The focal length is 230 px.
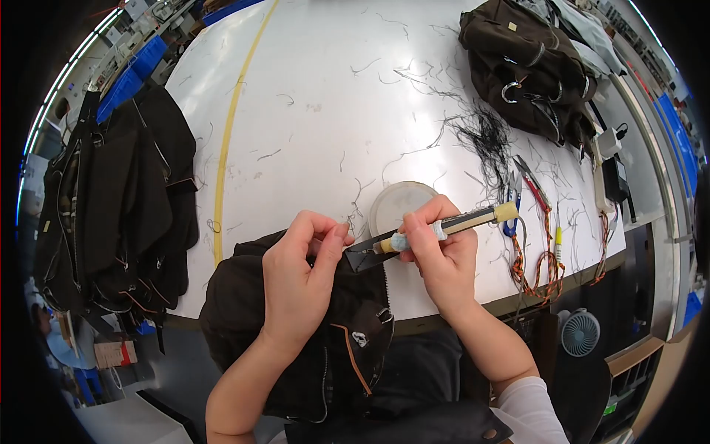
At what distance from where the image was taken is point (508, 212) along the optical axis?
15.4 centimetres

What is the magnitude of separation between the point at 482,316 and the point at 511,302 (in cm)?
9.8

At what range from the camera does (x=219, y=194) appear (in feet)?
1.04

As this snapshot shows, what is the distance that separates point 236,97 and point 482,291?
0.54 metres

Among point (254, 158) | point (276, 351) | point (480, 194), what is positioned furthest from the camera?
point (254, 158)

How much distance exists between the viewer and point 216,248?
0.986 ft

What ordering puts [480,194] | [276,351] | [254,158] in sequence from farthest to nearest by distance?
1. [254,158]
2. [480,194]
3. [276,351]

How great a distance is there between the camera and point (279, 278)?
16.2 centimetres

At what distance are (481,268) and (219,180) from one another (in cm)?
42.2

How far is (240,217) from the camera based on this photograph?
30.7 centimetres

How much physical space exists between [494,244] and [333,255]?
0.714 feet

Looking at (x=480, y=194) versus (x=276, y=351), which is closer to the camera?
(x=276, y=351)

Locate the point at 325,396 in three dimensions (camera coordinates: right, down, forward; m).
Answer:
(-0.052, 0.225, 0.226)

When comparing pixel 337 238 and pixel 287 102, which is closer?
pixel 337 238

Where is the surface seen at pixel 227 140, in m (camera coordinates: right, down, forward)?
(-0.250, -0.146, 0.336)

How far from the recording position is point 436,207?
181 millimetres

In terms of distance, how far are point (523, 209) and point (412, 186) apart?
17.9 cm

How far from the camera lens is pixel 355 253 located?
21.2 cm

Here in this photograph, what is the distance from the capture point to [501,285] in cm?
25.9

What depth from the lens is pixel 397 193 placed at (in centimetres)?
25.6

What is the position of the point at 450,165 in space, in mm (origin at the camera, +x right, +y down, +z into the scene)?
(119, -79, 297)

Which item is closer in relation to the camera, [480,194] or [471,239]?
[471,239]

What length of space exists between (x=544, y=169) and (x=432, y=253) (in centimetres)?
29.2
